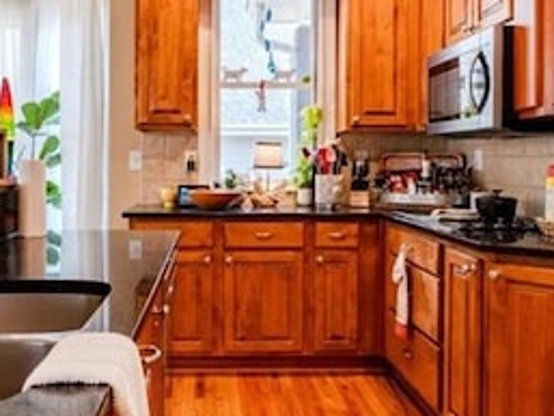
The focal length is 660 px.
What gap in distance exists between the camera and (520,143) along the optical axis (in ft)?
11.2

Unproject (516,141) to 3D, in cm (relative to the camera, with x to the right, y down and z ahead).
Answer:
(119, -34, 346)

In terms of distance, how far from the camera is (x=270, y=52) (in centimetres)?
422

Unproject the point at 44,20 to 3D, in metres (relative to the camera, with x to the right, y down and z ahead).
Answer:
(-1.75, -1.41, 4.77)

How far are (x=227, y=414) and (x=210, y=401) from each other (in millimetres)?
170

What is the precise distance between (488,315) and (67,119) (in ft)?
10.7

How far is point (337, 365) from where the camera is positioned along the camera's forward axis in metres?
3.69

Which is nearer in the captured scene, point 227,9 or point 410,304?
point 410,304

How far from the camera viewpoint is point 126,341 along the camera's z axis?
0.92m

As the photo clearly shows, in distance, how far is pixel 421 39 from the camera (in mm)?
3875

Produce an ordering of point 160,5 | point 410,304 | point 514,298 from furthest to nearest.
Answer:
point 160,5
point 410,304
point 514,298

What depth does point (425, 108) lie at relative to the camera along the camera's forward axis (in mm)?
3793

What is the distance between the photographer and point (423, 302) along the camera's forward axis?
301 cm

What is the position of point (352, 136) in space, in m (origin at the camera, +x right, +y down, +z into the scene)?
(0.46, -0.45, 4.20)

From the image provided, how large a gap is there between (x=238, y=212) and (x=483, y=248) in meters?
1.51

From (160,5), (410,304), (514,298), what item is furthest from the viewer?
(160,5)

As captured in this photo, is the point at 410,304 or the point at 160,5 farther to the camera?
the point at 160,5

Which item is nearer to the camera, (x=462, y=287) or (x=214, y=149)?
(x=462, y=287)

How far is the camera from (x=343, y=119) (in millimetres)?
4004

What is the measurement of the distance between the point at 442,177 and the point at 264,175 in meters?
1.08

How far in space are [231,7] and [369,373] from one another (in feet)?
7.72

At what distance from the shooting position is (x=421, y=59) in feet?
12.7

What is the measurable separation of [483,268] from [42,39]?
3716 millimetres
